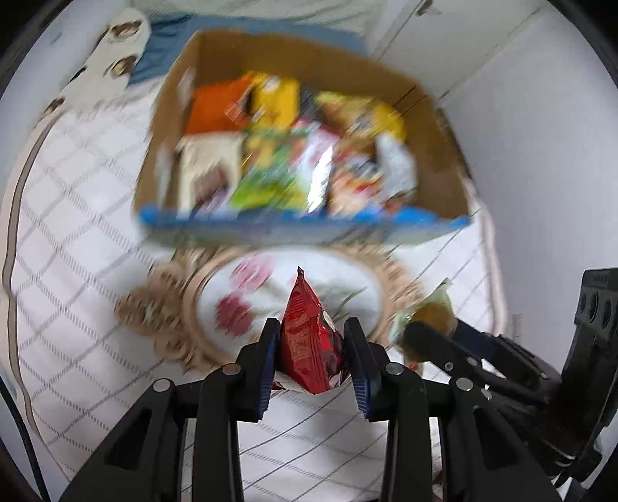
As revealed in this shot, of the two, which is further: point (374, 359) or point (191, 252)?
point (191, 252)

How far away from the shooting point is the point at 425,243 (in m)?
0.307

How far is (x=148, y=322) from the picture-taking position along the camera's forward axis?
0.183m

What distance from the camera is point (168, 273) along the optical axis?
0.649 ft

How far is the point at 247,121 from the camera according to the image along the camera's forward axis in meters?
0.213

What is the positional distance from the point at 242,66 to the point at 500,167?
1870 mm

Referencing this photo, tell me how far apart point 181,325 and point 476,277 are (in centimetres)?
42.5

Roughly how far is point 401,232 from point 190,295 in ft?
0.720

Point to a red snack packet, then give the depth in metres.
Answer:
[307,340], 0.094 metres

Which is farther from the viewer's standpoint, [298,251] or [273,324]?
[298,251]

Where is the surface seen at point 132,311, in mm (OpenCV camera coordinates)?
(-179, 47, 177)

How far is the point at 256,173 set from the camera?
0.211m

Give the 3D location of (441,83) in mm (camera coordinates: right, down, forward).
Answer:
(1041, -1479, 1317)

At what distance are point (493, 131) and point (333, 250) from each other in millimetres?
1924

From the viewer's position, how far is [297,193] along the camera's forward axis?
22.4 centimetres

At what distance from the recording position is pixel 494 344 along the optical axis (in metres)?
0.105

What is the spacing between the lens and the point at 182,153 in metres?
0.193

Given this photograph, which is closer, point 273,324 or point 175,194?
point 273,324
